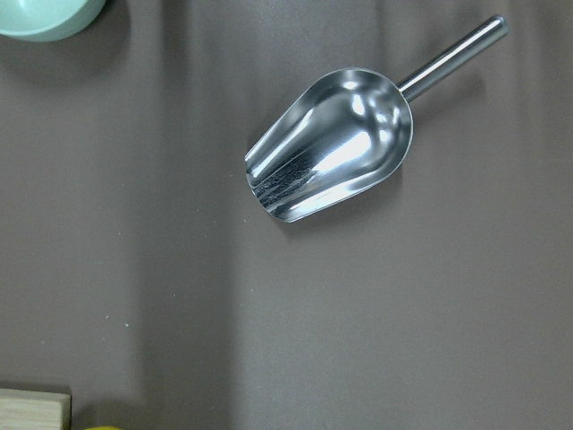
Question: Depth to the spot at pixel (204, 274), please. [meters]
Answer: 0.374 meters.

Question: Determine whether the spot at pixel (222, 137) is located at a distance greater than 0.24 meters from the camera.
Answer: Yes.

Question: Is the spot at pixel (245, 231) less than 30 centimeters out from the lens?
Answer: No.

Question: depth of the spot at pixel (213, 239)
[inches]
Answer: 14.7 inches.

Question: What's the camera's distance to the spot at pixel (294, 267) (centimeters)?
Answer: 37.0 centimeters.

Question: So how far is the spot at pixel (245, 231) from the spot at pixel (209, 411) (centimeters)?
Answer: 16.5 centimeters.

